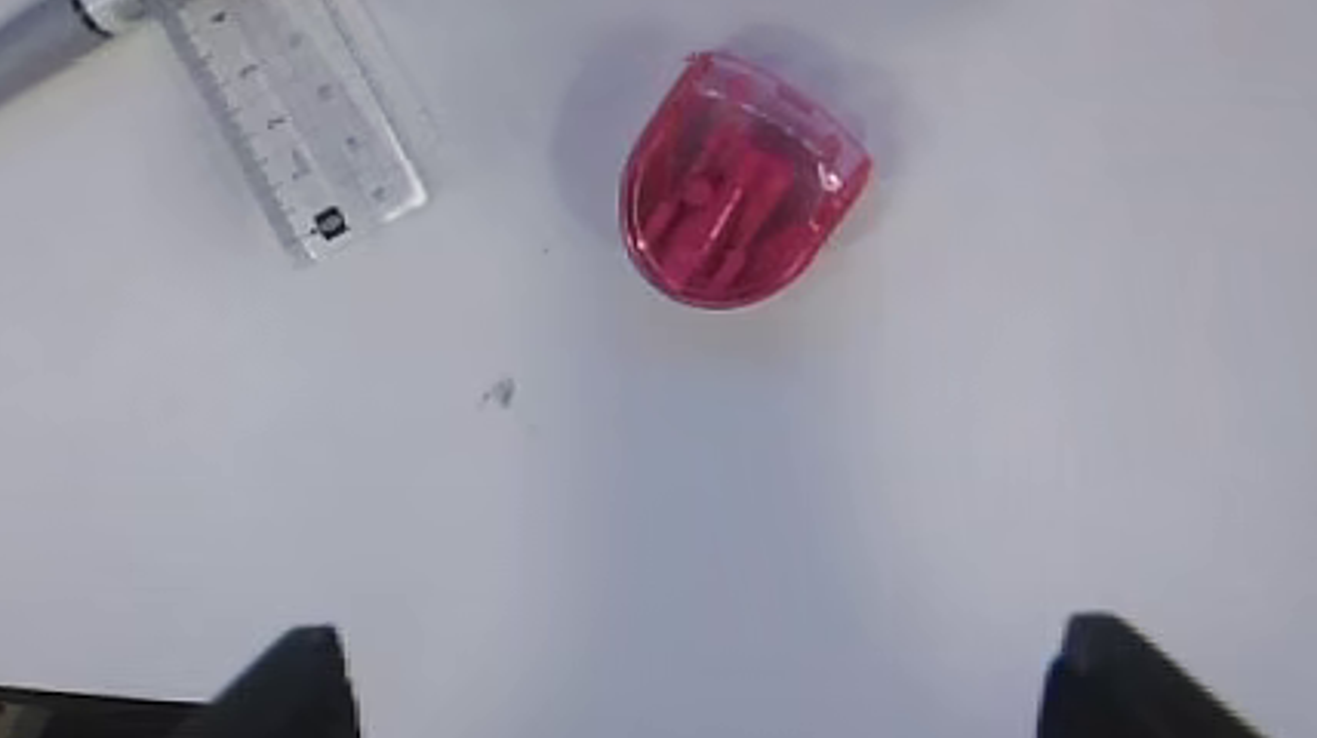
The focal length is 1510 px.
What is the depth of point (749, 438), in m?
0.28
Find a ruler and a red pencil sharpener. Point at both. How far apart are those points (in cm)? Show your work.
Ruler: pixel (287, 66), depth ≈ 26.6 cm
Red pencil sharpener: pixel (740, 182), depth ≈ 25.5 cm
Difference in the image plane ≈ 8.2 cm
Depth difference = 26.6 − 25.5 = 1.1 cm
Total distance = √(difference in the image plane² + depth difference²) = √(8.2² + 1.1²) = 8.3 cm
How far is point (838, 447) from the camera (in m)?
0.28
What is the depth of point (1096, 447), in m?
0.27
